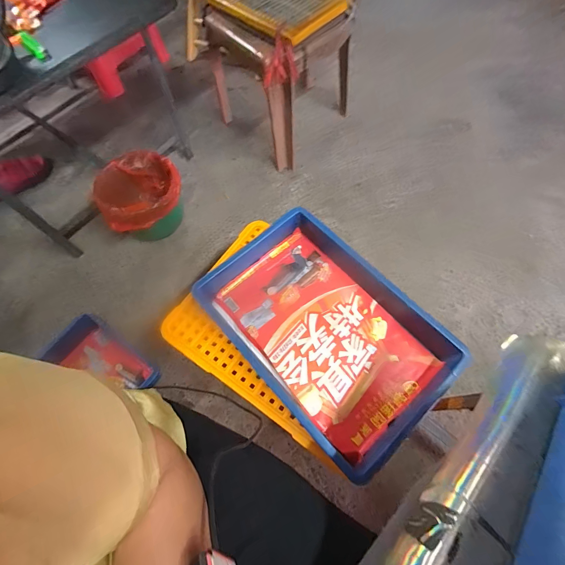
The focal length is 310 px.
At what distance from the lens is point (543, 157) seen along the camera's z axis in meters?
1.166

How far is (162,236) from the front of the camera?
1.023 metres

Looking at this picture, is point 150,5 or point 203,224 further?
point 203,224

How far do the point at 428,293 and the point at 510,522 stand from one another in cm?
74.3

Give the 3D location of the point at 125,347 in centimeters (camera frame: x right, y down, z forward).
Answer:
(-43.3, 18.1, 84.4)

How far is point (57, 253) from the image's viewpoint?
98.8cm

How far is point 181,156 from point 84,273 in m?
0.565

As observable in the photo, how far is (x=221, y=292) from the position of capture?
0.641m

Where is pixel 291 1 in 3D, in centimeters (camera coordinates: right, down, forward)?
(2.5, -79.9, 87.1)

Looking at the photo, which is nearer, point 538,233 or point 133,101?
point 538,233

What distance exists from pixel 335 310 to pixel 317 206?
53.9 cm

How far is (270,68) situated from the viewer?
0.820 m

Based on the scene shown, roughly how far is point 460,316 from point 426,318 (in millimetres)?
417

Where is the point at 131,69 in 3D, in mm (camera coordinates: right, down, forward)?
(-665, -936, 1348)

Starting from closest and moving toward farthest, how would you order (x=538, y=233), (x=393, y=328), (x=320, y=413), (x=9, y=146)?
(x=320, y=413), (x=393, y=328), (x=538, y=233), (x=9, y=146)

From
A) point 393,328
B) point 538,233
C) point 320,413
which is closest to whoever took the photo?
point 320,413

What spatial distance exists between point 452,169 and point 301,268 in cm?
84.2

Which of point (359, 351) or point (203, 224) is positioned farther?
point (203, 224)

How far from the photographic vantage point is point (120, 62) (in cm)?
127.3

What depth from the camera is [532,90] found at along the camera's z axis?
4.400 ft

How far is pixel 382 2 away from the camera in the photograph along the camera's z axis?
61.96 inches

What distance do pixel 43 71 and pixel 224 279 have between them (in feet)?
1.722

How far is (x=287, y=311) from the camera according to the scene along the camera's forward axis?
2.049ft
